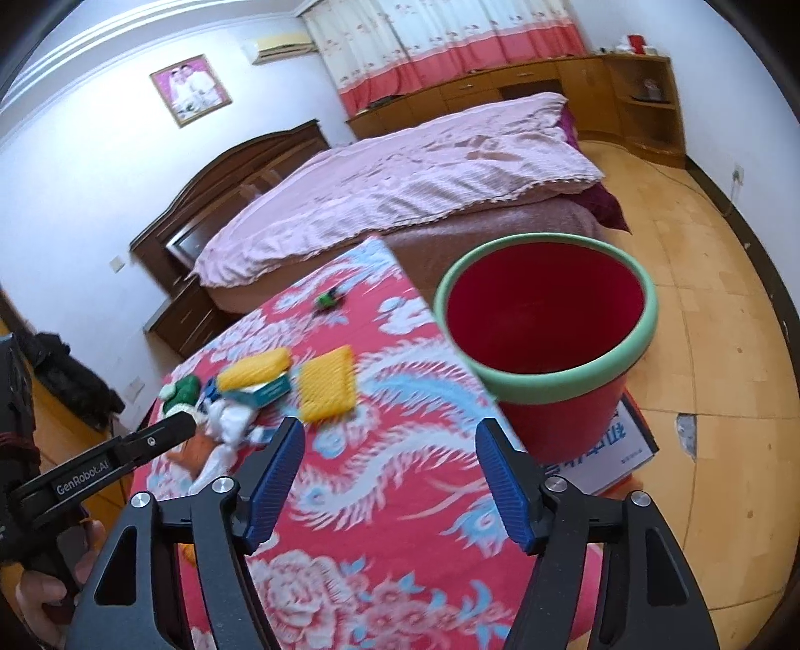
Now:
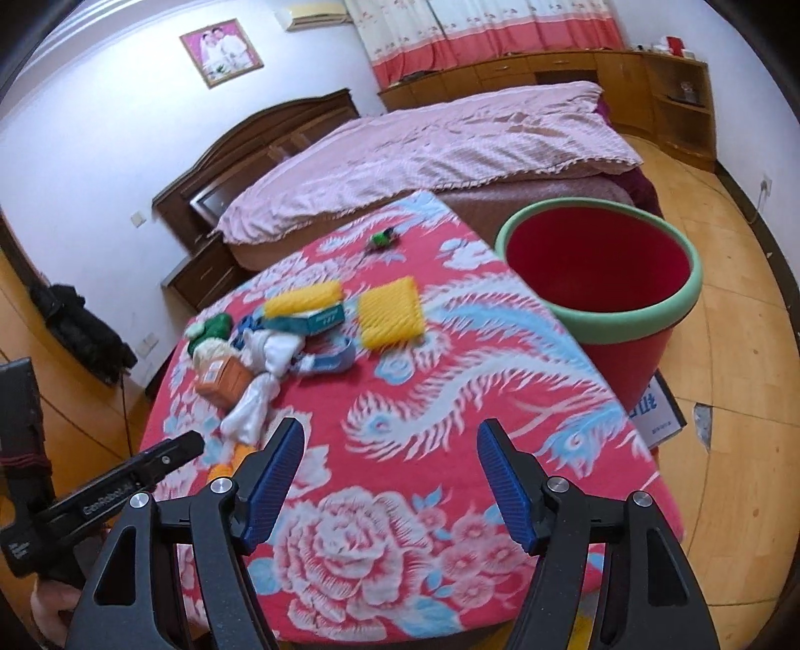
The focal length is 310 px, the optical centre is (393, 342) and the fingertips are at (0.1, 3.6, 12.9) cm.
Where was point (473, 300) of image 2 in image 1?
[403, 370]
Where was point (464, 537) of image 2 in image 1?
[383, 601]
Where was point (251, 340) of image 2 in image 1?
[210, 412]
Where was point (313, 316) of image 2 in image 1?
[258, 390]
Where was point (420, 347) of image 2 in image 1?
[352, 421]
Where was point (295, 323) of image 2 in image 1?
[245, 396]
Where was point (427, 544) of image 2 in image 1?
[353, 603]
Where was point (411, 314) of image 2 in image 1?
[343, 389]
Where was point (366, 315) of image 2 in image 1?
[305, 388]
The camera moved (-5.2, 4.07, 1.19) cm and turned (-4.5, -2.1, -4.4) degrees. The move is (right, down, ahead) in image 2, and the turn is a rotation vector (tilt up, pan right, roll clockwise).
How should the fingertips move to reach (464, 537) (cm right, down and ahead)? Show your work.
In image 1: (383, 601)
Lens distortion: too large to triangulate
Estimated depth ~ 14.3 cm
Right of the camera ~ 3.9 cm
Down from the camera ~ 10.8 cm
Offset = (right, down, depth) - fingertips = (3.9, 10.8, 14.3) - (0.1, 3.6, 12.9) = (3.8, 7.2, 1.4) cm
Is that point where the fingertips would close? no
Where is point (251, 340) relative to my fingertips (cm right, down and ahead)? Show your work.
In image 1: (210, 412)
Lens distortion: too large to triangulate
Estimated depth ~ 29.8 cm
Right of the camera ~ -14.7 cm
Down from the camera ~ -0.2 cm
Offset = (right, down, depth) - fingertips = (-14.7, -0.2, 29.8) - (0.1, 3.6, 12.9) = (-14.8, -3.8, 16.9) cm
Is that point where the fingertips would close? no
